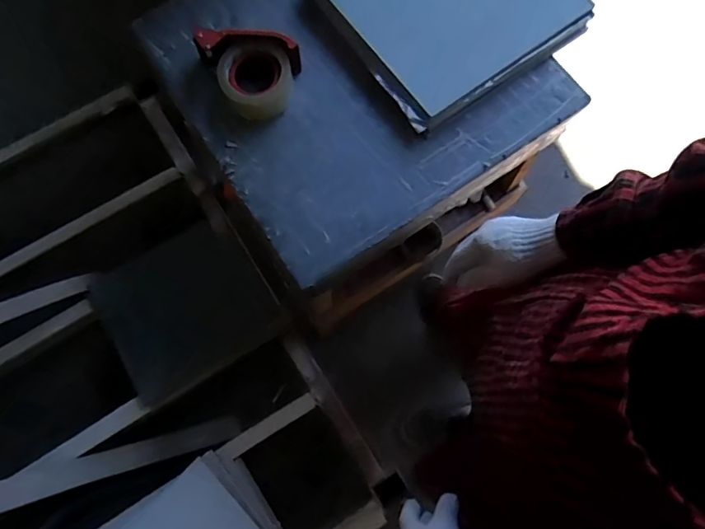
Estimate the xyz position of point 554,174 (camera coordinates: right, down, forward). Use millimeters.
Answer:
(575, -257, 1338)

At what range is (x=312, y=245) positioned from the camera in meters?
0.64

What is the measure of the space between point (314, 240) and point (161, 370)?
61.1 centimetres

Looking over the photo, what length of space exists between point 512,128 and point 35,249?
1.08m

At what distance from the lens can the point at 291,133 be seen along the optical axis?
68.3 cm

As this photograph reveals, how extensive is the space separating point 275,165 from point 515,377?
17.12 inches

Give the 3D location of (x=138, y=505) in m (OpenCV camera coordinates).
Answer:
(-0.438, 0.493, 0.963)

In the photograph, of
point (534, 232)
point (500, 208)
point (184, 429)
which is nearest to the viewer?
point (534, 232)

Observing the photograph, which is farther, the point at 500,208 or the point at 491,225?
the point at 500,208

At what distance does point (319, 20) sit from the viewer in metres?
0.73

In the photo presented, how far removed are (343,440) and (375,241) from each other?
0.56 meters

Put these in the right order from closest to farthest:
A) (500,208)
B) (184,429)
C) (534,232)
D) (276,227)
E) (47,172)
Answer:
1. (534,232)
2. (276,227)
3. (500,208)
4. (184,429)
5. (47,172)

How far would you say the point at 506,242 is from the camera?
504 millimetres

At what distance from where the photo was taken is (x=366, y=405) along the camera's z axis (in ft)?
3.97

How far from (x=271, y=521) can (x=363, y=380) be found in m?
0.41

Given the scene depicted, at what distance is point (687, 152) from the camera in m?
0.37

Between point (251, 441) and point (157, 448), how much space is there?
0.26m

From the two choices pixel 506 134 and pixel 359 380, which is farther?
pixel 359 380

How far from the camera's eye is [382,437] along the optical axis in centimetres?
118.8

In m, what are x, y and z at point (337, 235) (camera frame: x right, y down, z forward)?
(-0.021, -0.040, 0.642)

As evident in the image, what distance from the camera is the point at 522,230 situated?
0.50m

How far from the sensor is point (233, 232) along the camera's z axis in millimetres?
1138

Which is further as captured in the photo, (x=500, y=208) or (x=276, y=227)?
(x=500, y=208)
